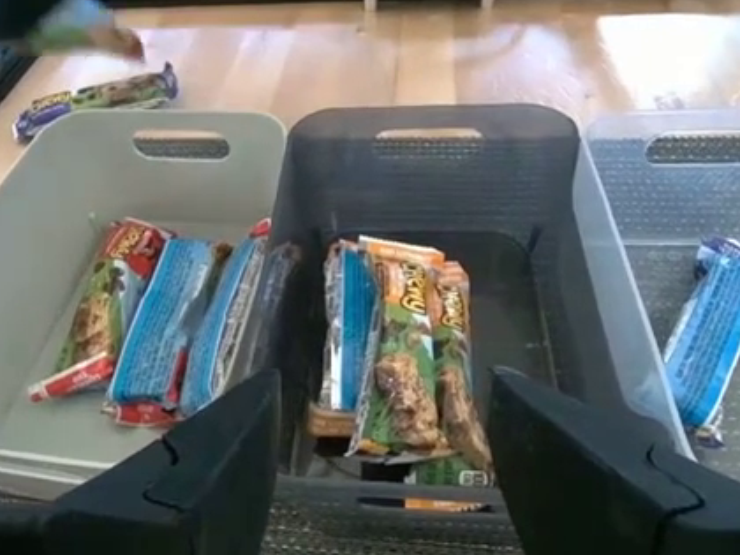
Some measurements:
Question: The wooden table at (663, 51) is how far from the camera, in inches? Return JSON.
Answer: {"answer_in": 18.7}

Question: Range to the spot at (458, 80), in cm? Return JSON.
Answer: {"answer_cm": 46.4}

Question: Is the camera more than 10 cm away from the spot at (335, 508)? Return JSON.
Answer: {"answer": true}

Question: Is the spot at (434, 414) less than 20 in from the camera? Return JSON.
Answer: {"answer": true}

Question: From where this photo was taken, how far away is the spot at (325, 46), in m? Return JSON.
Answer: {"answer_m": 0.504}

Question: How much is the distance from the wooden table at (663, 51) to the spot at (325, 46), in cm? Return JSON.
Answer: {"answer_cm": 27.3}

